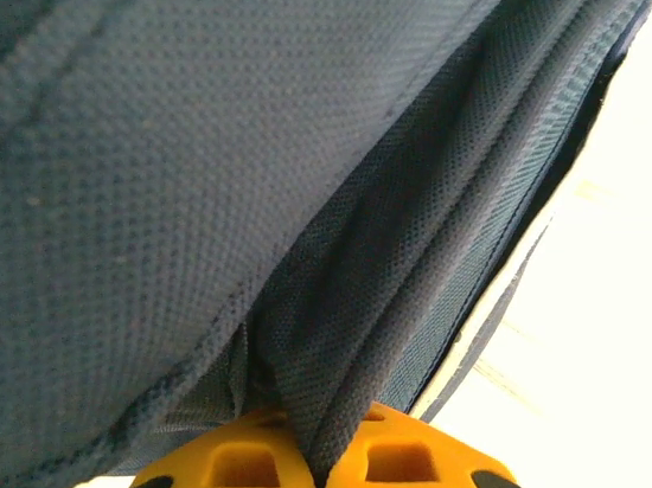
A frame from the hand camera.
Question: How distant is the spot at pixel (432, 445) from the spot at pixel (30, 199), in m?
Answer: 0.062

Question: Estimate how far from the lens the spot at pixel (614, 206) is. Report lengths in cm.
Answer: 65.2

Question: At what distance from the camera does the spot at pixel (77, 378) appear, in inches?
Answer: 2.0

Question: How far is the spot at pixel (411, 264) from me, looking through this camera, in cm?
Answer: 6.9

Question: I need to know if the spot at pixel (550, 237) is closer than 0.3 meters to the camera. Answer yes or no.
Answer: No.

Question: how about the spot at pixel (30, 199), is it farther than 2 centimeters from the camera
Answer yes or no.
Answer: Yes.

